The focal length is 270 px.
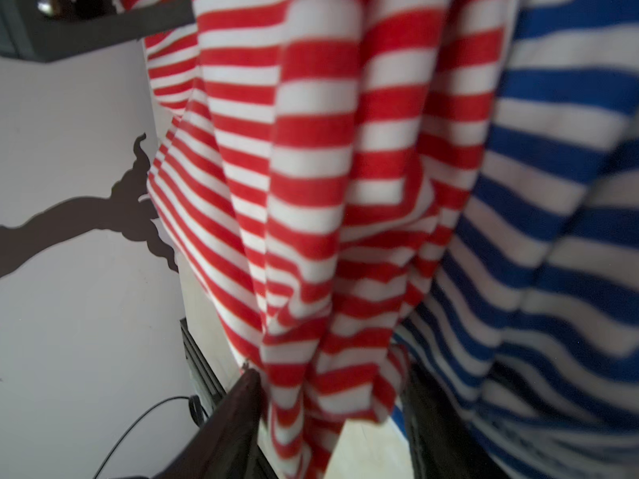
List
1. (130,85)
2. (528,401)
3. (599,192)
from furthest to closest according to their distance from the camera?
(130,85)
(528,401)
(599,192)

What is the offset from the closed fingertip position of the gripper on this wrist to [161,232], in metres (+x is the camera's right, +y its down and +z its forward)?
(-0.291, -0.059, 0.409)

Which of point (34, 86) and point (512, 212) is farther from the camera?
point (34, 86)

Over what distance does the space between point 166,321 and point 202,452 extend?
552 mm

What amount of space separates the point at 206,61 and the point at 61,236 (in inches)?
20.02

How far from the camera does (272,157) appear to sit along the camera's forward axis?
0.199 feet

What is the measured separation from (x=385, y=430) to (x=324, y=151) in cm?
11.6

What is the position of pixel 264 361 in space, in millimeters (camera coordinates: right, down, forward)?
(-15, 32, 77)

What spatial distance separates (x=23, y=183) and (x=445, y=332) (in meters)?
0.563

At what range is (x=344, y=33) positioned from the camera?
0.048 meters

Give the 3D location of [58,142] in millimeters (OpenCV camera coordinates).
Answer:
(-385, -136, 410)

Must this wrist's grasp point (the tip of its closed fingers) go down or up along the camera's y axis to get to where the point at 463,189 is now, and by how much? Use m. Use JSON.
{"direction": "up", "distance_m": 0.059}

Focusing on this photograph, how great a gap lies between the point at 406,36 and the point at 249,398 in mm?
96

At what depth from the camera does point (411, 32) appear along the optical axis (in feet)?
0.156

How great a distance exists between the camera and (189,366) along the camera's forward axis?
0.530 meters

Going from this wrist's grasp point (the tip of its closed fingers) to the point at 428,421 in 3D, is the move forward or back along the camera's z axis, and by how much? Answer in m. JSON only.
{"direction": "back", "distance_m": 0.024}

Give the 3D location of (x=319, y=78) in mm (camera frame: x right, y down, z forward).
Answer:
(0, -29, 50)

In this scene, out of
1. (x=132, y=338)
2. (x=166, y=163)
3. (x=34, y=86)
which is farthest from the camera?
(x=132, y=338)

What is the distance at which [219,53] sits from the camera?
7.1cm

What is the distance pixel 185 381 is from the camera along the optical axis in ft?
1.896

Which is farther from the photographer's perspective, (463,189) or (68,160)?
(68,160)

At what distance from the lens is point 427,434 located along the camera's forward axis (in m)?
0.073

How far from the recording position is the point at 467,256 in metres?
0.070

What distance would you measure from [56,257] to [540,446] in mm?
582

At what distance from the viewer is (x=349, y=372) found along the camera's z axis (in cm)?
7.6

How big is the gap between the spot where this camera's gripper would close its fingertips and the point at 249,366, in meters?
0.031

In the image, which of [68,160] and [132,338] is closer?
[68,160]
